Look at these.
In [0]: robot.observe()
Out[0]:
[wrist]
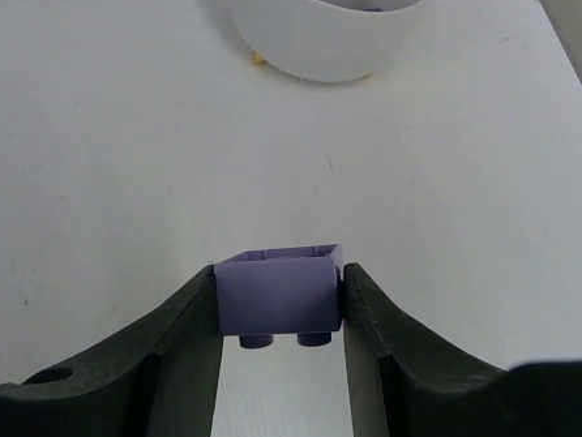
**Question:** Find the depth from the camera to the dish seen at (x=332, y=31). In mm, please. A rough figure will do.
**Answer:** 324 mm

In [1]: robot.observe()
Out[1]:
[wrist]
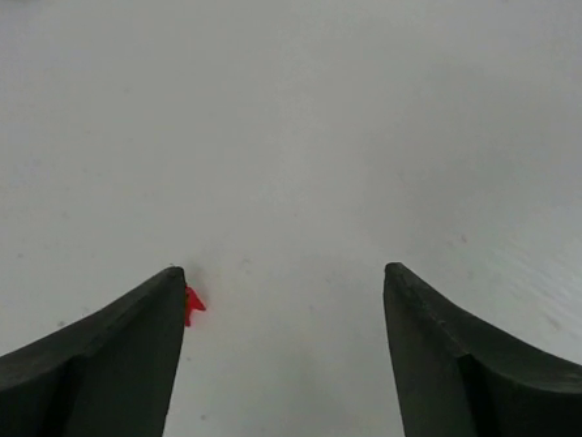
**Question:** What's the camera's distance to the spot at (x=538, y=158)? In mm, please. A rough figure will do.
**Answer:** 260 mm

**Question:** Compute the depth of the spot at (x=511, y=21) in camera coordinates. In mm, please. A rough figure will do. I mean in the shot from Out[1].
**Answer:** 282 mm

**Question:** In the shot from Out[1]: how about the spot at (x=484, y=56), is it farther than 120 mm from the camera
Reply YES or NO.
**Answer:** YES

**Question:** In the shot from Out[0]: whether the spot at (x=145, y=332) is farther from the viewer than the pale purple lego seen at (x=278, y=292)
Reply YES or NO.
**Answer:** NO

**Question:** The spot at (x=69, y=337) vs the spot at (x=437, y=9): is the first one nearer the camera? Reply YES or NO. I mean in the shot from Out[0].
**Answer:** YES

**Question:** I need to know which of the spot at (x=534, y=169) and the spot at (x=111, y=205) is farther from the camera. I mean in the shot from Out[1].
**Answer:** The spot at (x=111, y=205)

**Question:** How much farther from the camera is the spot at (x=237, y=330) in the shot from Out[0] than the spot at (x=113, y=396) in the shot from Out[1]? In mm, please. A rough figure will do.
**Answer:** 39 mm

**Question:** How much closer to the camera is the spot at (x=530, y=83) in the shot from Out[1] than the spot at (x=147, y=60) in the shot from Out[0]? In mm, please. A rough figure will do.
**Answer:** 103 mm

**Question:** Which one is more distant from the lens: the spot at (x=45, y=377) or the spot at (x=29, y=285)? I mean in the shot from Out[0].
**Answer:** The spot at (x=29, y=285)

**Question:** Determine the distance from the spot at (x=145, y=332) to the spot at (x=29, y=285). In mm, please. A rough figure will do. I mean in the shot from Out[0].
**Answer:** 241 mm

